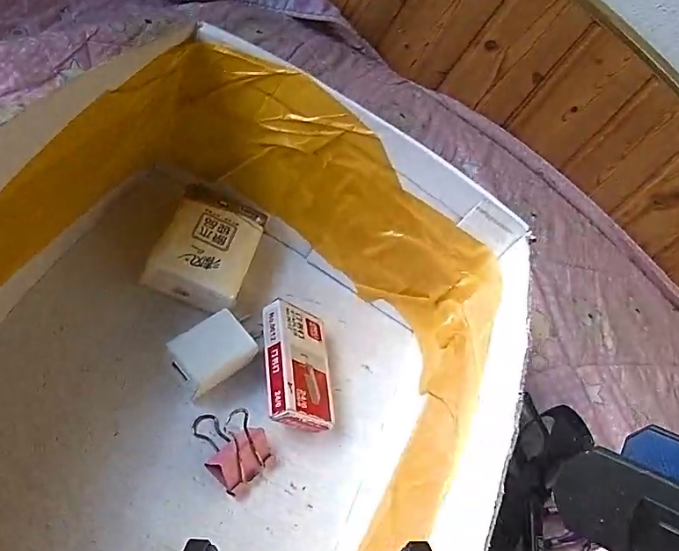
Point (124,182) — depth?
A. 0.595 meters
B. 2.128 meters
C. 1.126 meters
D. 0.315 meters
D.

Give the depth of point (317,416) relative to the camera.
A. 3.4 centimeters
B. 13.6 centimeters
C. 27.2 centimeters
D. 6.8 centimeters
C.

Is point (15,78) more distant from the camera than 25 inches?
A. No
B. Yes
A.

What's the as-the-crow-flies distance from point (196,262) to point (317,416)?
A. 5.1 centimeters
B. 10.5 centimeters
B.

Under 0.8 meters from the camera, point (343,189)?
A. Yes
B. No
A.

